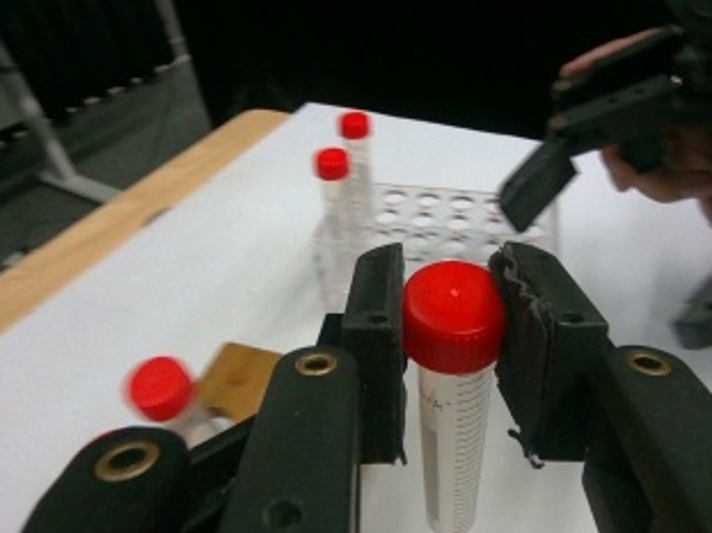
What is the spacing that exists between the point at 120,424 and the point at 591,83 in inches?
12.89

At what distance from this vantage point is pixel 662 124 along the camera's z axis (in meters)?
0.19

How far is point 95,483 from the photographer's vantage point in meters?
0.06

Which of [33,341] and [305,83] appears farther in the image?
[305,83]

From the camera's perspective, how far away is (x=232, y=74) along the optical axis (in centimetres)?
149.9

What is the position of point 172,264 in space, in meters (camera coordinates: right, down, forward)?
(-0.152, -0.002, 0.433)

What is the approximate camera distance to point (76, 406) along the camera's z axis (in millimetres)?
335

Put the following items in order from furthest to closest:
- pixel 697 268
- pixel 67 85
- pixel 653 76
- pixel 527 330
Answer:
pixel 67 85 → pixel 697 268 → pixel 653 76 → pixel 527 330

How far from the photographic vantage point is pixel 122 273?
431 millimetres

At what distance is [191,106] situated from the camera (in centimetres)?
217.9

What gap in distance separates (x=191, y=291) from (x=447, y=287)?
0.35 meters

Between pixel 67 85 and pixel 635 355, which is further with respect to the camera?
pixel 67 85

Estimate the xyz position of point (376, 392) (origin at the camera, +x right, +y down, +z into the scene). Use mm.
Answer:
(3, 19, 75)

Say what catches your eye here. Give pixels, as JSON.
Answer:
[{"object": "clear plastic rack", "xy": [447, 225]}, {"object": "red-capped tube", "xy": [452, 417]}]

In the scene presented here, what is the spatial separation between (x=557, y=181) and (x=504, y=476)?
0.16m

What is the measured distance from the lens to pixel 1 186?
5.937 feet

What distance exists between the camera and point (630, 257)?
0.38 m

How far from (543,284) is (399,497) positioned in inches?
8.78
